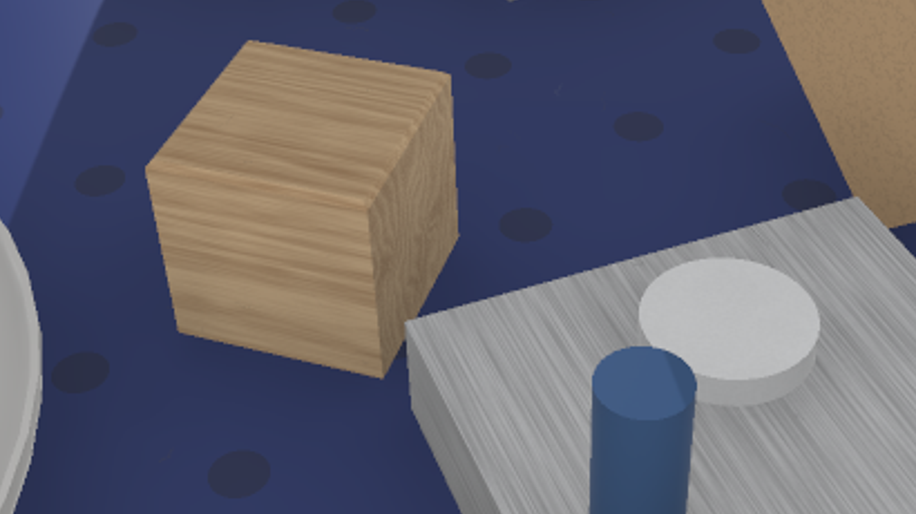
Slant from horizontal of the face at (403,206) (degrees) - 90°
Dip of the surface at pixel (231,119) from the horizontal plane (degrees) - 0°
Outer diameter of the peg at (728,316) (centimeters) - 3 cm
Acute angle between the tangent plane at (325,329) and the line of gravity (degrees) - 0°
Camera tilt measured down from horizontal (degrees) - 41°
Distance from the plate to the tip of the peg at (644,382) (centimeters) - 3 cm
